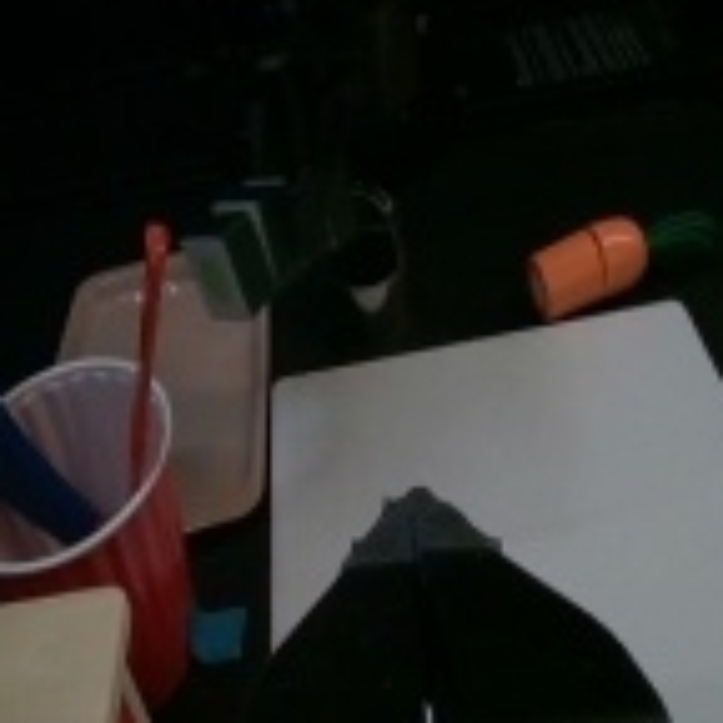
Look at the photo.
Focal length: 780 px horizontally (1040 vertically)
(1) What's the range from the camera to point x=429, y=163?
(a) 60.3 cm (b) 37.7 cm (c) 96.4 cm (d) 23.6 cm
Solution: a
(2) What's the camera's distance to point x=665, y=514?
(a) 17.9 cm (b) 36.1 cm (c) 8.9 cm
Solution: b
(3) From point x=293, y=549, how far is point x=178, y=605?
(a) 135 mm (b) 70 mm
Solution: b
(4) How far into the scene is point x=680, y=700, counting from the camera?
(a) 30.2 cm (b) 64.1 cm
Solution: a
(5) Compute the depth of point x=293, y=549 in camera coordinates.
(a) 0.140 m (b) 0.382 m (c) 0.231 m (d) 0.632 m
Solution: b
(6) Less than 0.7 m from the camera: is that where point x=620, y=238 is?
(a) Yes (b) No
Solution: a
